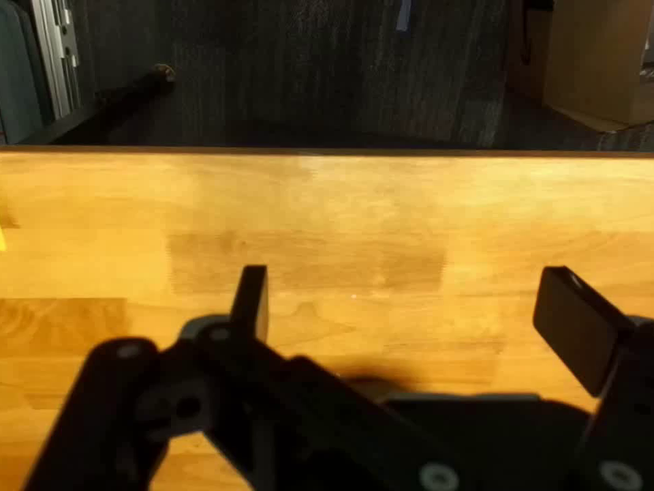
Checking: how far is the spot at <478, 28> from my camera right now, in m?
Around 1.147 m.
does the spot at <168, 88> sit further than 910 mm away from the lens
Yes
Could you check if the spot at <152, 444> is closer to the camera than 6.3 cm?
No
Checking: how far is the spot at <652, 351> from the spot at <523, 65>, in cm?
That's roughly 113.8 cm.
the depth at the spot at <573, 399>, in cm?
57.5 cm.
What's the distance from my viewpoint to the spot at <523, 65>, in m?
It's 1.106 m away.
